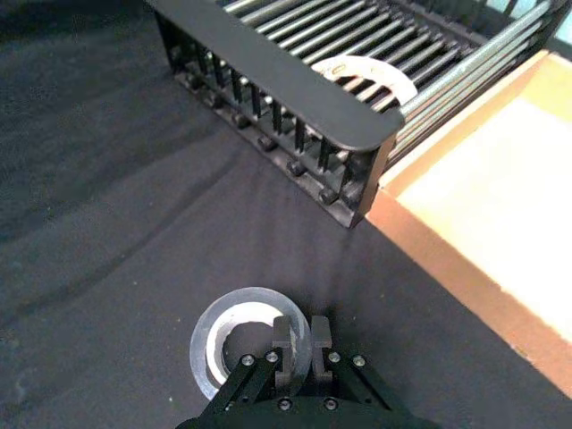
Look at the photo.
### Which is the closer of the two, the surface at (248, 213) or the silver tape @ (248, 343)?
The silver tape @ (248, 343).

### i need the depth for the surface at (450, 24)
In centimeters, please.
32.9 centimeters.

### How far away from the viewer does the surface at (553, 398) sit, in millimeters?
184 millimeters.

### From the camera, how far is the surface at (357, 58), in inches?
11.5 inches.

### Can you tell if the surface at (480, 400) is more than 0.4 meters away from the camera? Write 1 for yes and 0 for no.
0

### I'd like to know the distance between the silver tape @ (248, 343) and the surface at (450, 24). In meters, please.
0.336 meters.

